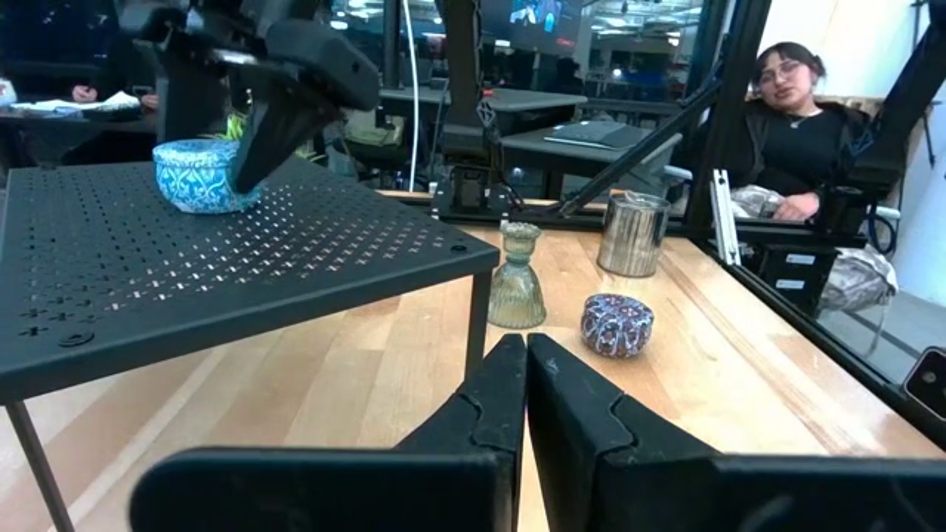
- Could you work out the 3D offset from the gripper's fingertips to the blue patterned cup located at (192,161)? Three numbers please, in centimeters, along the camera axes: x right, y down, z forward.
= (-17.8, -8.4, 17.2)
